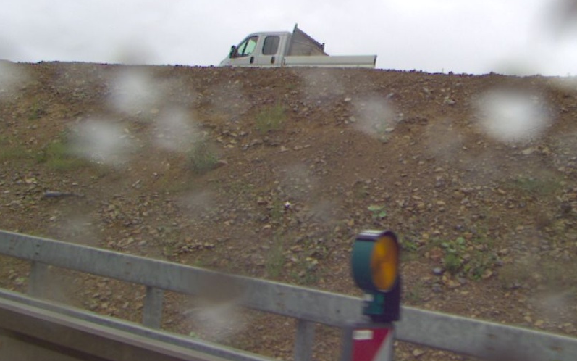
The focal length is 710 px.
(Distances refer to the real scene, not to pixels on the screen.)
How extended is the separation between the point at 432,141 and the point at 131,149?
6.21 meters

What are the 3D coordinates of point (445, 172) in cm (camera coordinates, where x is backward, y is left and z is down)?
(-1145, -255, -14)

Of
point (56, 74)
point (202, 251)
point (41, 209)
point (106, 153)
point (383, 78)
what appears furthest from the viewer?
point (56, 74)

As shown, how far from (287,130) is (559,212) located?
6.12 metres

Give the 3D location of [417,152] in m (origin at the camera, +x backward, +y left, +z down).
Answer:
(-12.21, -2.23, -0.46)

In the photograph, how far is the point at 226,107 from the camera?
16.0 meters

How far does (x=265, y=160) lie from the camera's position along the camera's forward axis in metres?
13.3

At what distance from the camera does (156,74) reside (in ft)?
65.0

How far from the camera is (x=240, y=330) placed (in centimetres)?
809

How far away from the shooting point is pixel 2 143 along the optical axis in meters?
16.9

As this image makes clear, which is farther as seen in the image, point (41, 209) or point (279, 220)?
point (41, 209)

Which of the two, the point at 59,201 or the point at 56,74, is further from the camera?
the point at 56,74

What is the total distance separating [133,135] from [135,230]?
15.3 ft

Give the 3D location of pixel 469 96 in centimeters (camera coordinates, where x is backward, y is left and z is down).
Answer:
(-1433, -369, -163)

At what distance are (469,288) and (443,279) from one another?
0.32 m

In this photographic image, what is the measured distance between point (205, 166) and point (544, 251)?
22.1ft

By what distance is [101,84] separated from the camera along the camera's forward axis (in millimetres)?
20186

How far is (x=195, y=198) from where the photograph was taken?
1224 cm

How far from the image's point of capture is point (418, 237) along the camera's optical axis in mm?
9649

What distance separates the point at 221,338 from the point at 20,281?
3586 millimetres

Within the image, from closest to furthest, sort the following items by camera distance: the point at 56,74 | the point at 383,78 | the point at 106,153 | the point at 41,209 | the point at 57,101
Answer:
the point at 41,209, the point at 106,153, the point at 383,78, the point at 57,101, the point at 56,74

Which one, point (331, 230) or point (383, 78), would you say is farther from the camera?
point (383, 78)

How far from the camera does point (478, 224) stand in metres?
9.68
